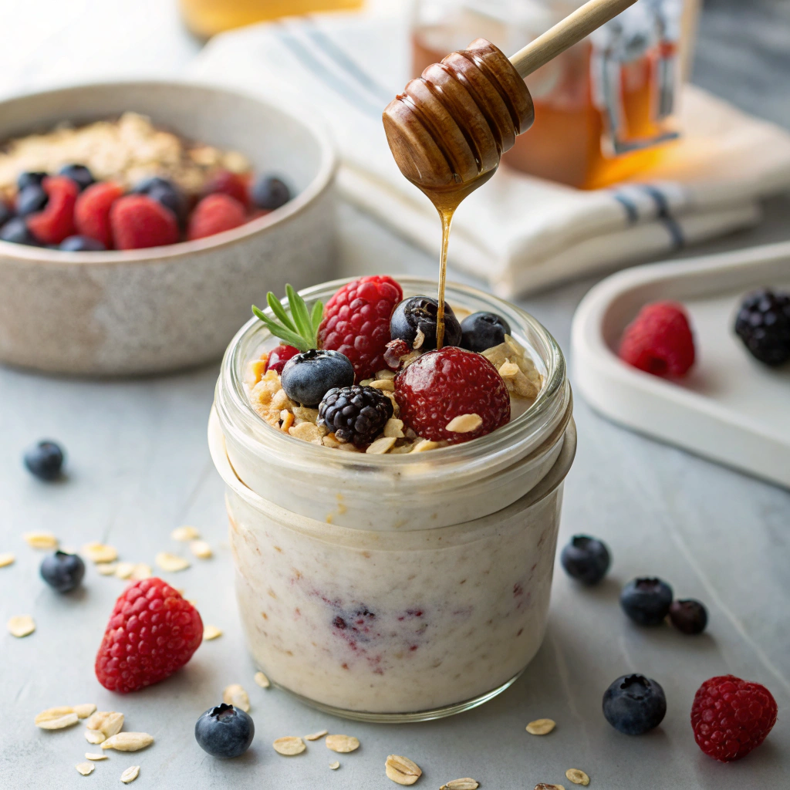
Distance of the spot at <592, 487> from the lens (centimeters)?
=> 46.6 centimeters.
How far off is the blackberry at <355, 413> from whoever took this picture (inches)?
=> 13.4 inches.
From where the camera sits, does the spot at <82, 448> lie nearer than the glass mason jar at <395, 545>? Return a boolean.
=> False
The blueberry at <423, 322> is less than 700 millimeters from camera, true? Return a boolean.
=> True
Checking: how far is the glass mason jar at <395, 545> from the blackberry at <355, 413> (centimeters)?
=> 3.1 centimeters.
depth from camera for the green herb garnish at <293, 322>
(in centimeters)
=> 37.4 centimeters.
